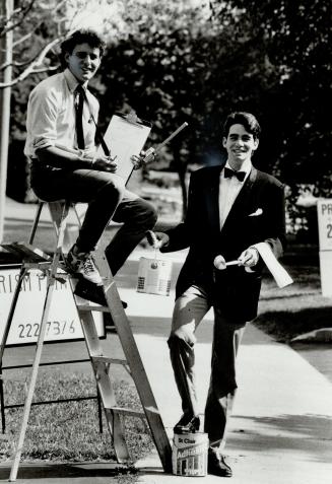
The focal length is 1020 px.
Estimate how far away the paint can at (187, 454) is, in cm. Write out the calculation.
Edges: (190, 432), (190, 477)
Actual span ≈ 25.9 cm
Apparent span = 477 - 432 = 45 px
Distance from the camera = focal length × actual span / apparent span = 1020 × 25.9 / 45 = 587.1 cm
